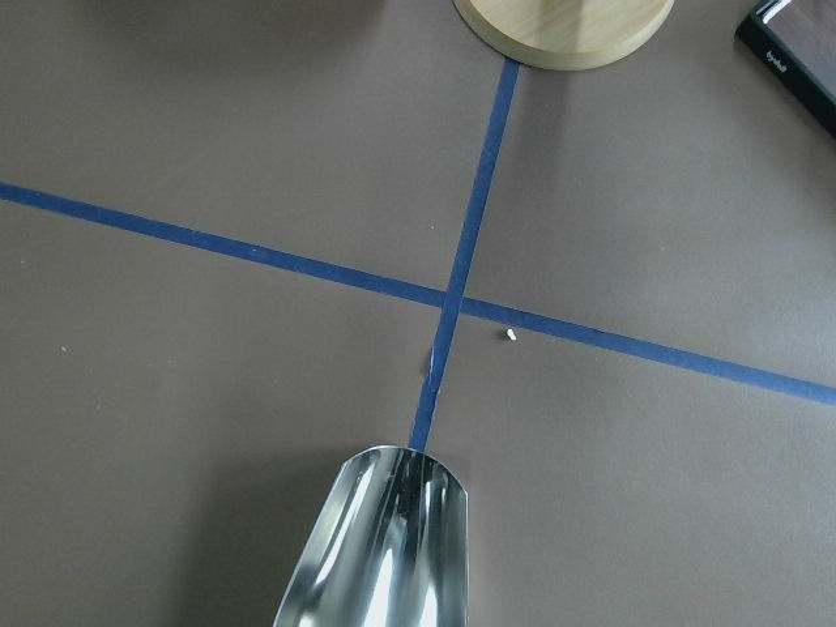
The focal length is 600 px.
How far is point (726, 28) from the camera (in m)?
0.383
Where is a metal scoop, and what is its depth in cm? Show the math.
Position in the image: (384, 555)
Endpoints: (310, 536), (466, 536)
Span in the image = 466 - 310 = 156 px
True span ≈ 8.6 cm
Depth = focal length * true span / span in the image = 600 * 8.6 / 156 = 33.1 cm
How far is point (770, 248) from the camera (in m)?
0.365
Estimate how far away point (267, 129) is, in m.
0.371
